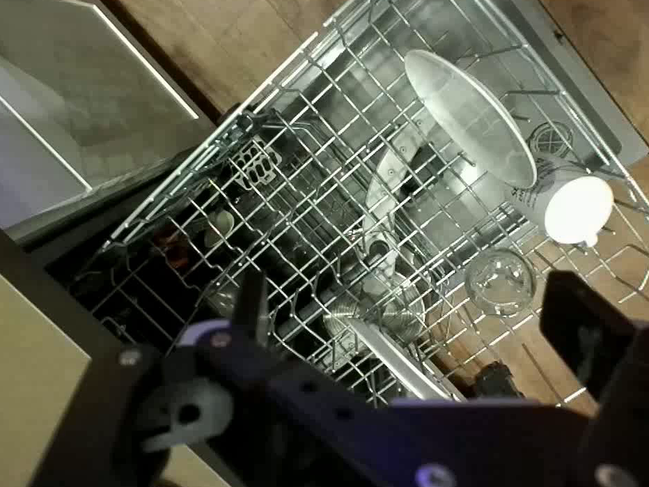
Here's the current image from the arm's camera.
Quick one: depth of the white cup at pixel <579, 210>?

Roughly 568 mm from the viewpoint.

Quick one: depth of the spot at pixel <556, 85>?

Roughly 504 mm from the viewpoint.

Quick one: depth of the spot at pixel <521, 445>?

Roughly 87 mm from the viewpoint.

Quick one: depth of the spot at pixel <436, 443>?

Roughly 77 mm from the viewpoint.

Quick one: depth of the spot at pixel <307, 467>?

Roughly 90 mm from the viewpoint.

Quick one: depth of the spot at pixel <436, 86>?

Roughly 576 mm from the viewpoint.

